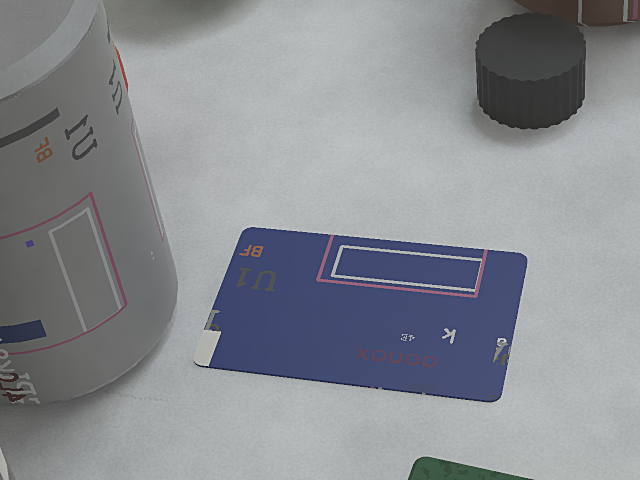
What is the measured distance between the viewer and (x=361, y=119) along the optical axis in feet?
1.493

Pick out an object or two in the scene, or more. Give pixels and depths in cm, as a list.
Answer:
- cap (530, 70): 43.2 cm

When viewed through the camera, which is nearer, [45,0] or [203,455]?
[45,0]

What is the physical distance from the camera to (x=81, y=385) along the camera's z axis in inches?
14.96

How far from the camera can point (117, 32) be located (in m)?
0.503

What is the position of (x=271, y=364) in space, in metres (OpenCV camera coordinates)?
(-0.013, 0.034, 0.387)

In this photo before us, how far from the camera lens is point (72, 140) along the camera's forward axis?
0.332m

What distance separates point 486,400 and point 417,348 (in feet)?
0.085

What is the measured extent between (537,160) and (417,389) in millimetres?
95

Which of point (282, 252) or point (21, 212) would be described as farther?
point (282, 252)

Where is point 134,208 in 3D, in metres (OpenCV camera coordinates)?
(-0.048, -0.008, 0.364)

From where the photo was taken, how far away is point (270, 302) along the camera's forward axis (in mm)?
403

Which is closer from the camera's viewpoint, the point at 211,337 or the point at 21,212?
the point at 21,212

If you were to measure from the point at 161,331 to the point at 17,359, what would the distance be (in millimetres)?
43

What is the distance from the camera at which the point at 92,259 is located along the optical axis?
35.5cm

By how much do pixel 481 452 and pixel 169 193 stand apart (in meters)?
0.138

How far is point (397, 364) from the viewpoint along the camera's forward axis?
1.252ft

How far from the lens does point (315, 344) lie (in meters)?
0.390
